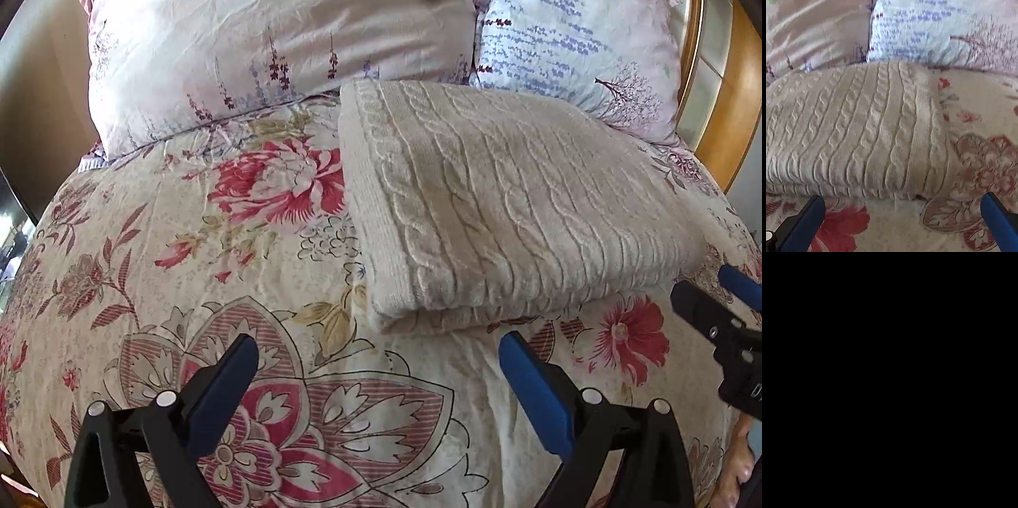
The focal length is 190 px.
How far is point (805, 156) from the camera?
0.439ft

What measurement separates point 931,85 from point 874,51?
0.18 meters

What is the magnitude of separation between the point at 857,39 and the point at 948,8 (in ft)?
0.59

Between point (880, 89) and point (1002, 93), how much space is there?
194mm

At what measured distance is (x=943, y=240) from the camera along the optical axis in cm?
10.8

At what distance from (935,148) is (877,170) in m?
0.04

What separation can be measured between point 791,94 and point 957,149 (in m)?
0.20

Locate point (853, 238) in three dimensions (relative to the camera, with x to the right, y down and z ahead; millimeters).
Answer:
(-29, 81, 117)

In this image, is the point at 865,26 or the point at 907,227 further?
the point at 865,26

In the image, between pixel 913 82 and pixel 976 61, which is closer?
pixel 913 82

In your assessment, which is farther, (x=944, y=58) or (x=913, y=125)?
(x=944, y=58)

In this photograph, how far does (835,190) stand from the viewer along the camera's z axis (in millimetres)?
143

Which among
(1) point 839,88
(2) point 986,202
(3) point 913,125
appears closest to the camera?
(2) point 986,202

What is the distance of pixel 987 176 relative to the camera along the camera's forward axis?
148 millimetres

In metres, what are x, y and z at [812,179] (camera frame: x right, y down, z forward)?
(-0.060, 0.039, 0.128)

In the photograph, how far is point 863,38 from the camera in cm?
34.0

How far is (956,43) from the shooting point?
0.28 m

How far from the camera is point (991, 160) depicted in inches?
6.38

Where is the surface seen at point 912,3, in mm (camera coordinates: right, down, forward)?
(31, -213, 274)

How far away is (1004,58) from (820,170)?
31.9 centimetres

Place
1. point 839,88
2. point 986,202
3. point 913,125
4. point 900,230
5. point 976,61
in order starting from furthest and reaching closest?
point 976,61, point 839,88, point 913,125, point 900,230, point 986,202

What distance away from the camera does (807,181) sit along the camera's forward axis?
13.0cm

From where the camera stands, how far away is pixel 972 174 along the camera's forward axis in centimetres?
15.2
